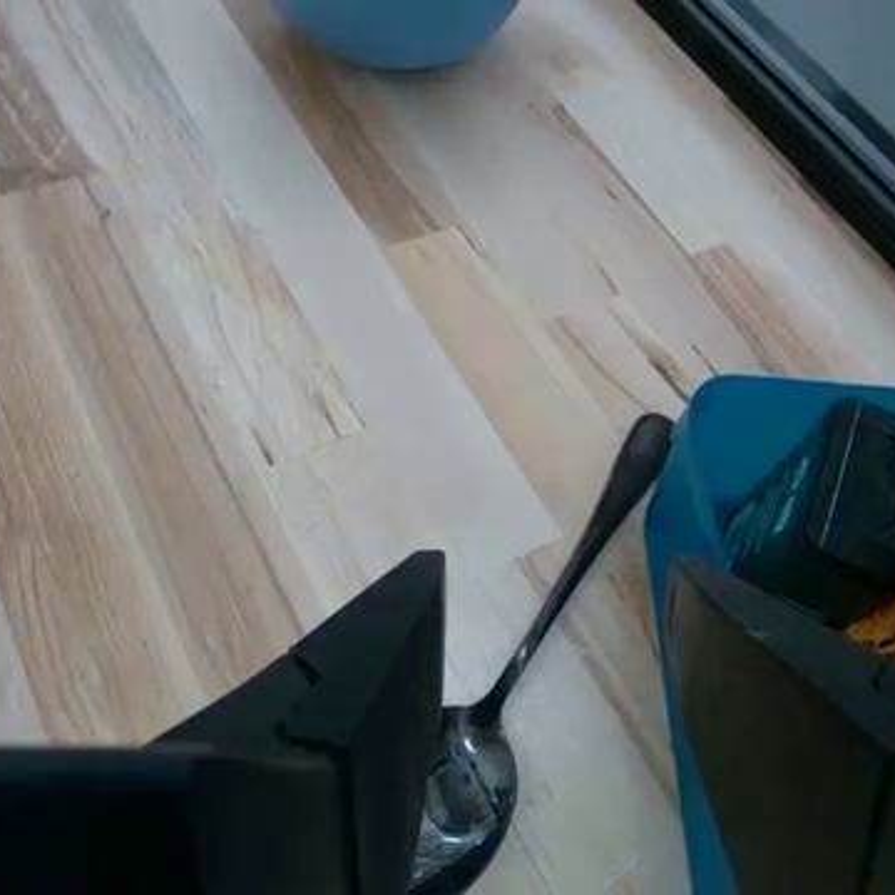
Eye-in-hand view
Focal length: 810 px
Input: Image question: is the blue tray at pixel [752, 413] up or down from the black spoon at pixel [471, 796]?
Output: Up.
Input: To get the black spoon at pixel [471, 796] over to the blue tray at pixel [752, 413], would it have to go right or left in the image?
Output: Right.
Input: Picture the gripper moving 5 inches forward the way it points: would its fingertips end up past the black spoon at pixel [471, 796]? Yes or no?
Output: Yes.
